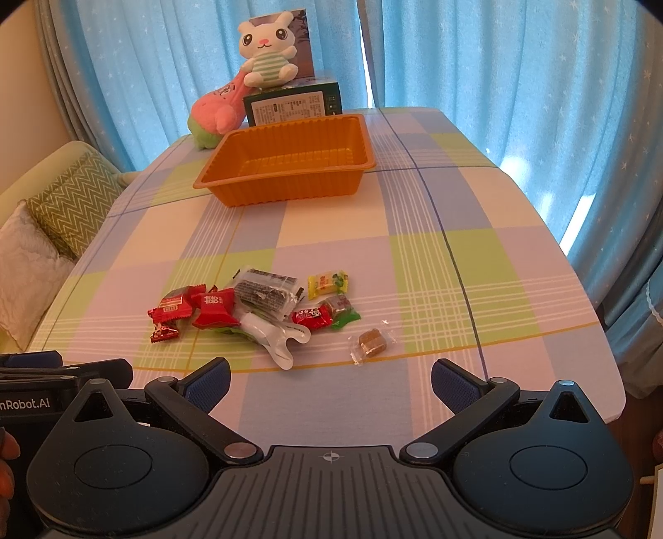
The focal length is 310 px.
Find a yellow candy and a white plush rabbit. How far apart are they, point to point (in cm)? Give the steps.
Yellow candy: at (327, 284), depth ≈ 32.4 cm
White plush rabbit: at (267, 52), depth ≈ 50.1 cm
Gap in the image plane ≈ 50.0 cm
Depth gap = 50.1 - 32.4 = 17.7 cm
Total distance = √(gap in the image plane² + depth gap²) = √(50.0² + 17.7²) = 53.0 cm
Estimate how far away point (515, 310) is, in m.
0.288
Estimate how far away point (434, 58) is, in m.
0.667
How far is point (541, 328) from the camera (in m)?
0.268
